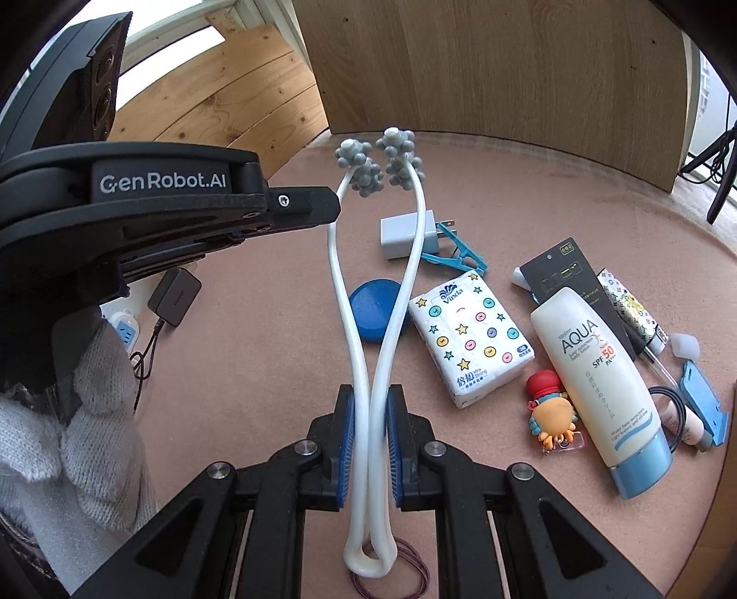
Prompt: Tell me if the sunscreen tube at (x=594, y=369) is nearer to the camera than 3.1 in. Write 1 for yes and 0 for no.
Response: 0

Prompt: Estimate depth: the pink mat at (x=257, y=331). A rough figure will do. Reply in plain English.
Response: Looking through the camera, the pink mat at (x=257, y=331) is about 25 cm away.

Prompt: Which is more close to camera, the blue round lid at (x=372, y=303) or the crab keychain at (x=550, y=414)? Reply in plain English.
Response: The blue round lid at (x=372, y=303) and the crab keychain at (x=550, y=414) differ in depth, and the closer of them is the crab keychain.

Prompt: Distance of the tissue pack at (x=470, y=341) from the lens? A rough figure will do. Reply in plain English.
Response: The tissue pack at (x=470, y=341) is at a depth of 16 cm.

